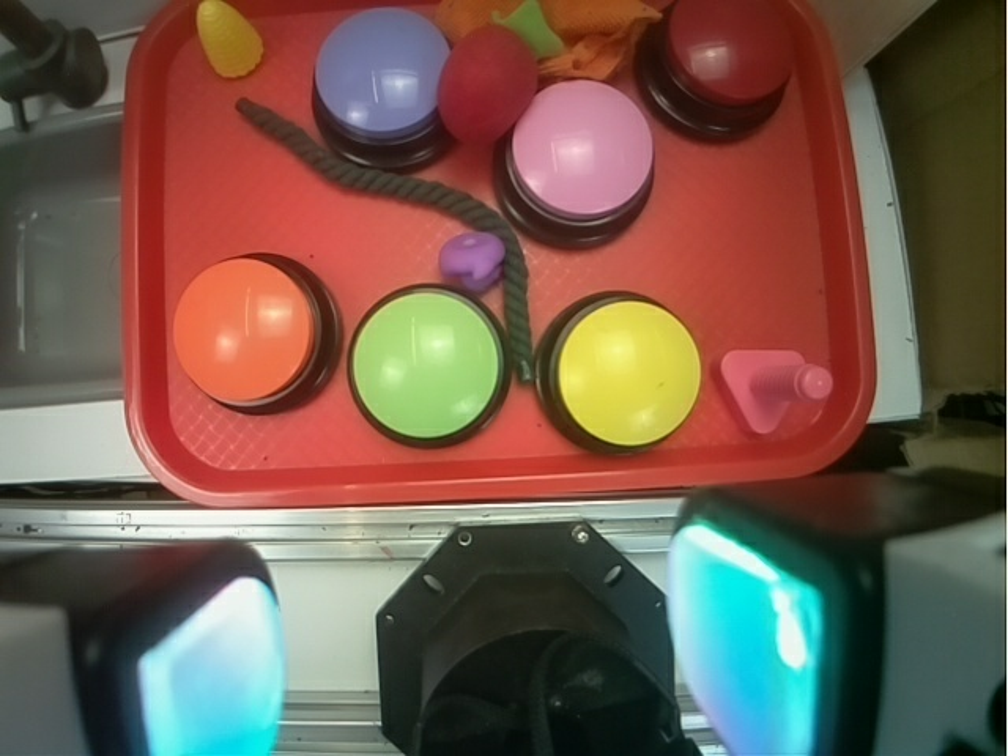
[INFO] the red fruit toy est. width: 4.2 centimeters
